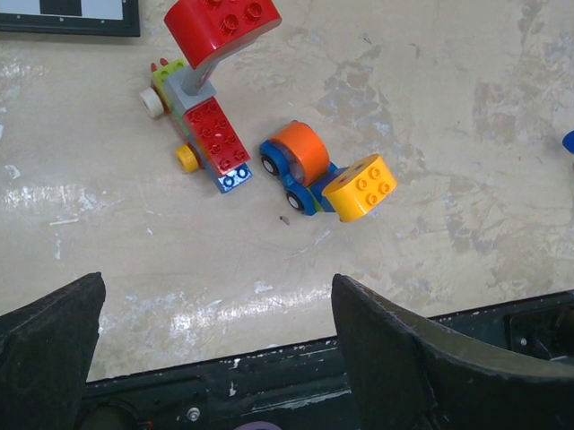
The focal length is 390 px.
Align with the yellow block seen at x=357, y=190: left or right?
right

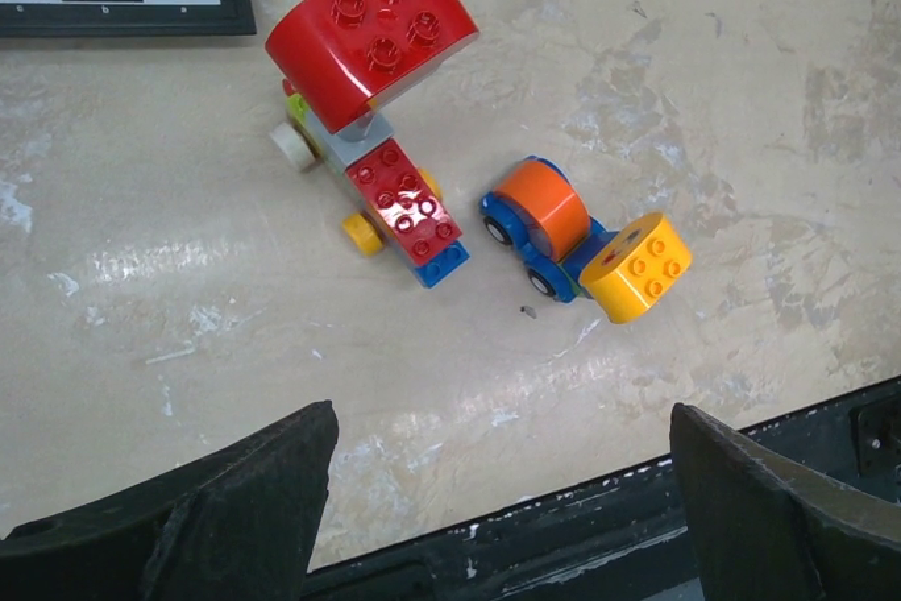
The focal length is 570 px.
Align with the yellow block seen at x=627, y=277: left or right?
right

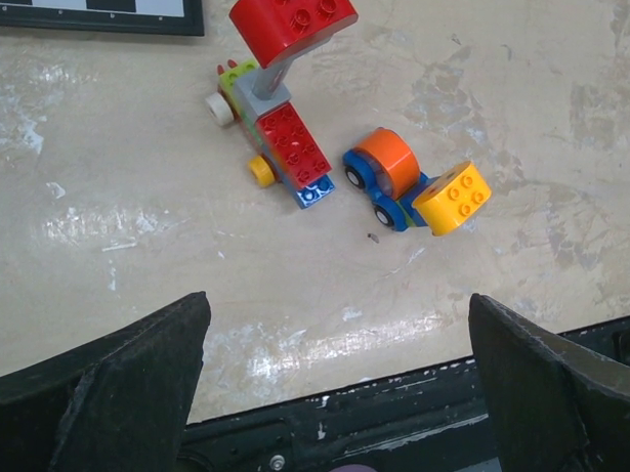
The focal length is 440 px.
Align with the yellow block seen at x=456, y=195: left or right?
right

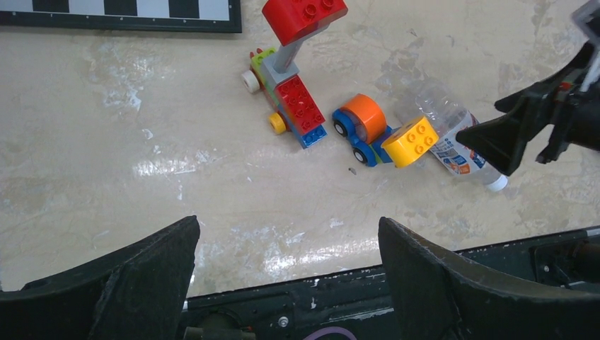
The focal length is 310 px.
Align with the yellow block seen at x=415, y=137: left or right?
right

